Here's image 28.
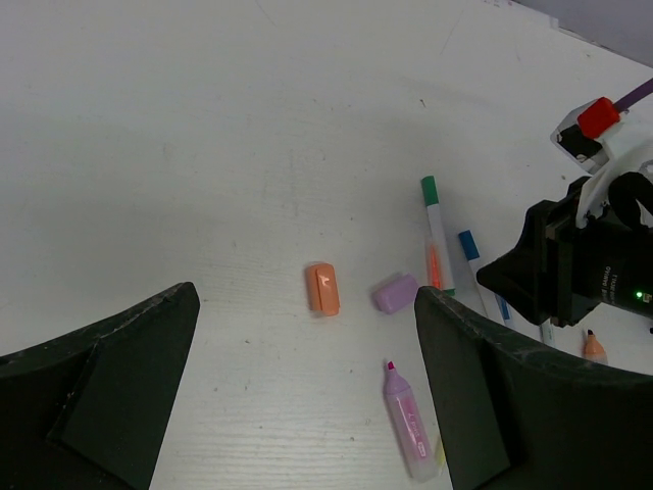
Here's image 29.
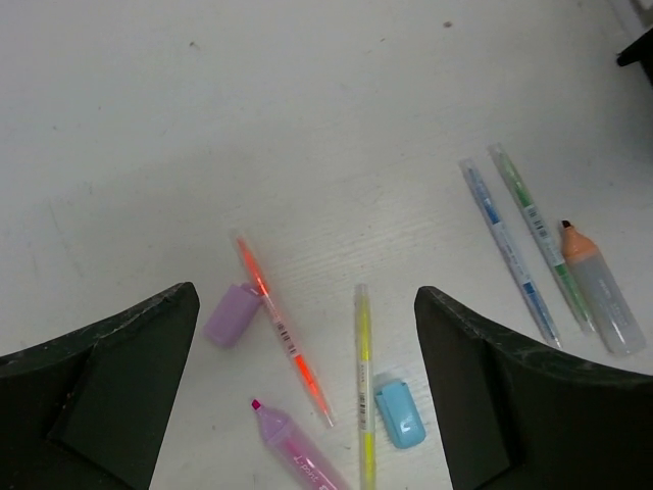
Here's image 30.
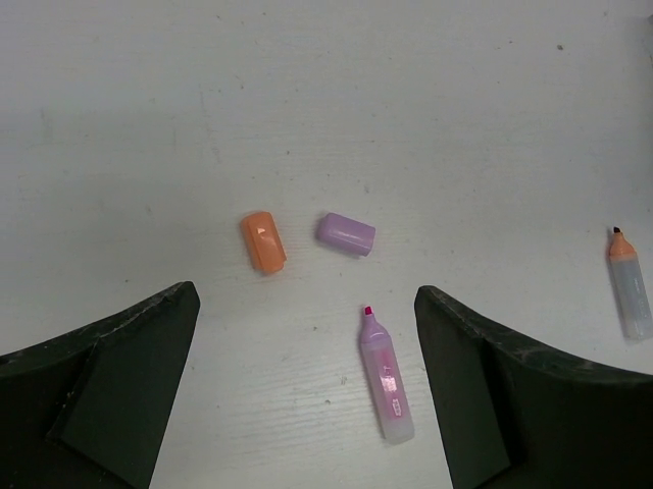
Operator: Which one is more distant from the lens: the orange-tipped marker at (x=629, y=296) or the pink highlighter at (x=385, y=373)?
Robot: orange-tipped marker
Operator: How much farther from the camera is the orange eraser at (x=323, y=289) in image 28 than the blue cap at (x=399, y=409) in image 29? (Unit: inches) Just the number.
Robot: 2.9
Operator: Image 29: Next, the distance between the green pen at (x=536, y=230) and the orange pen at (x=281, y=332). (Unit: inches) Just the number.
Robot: 8.0
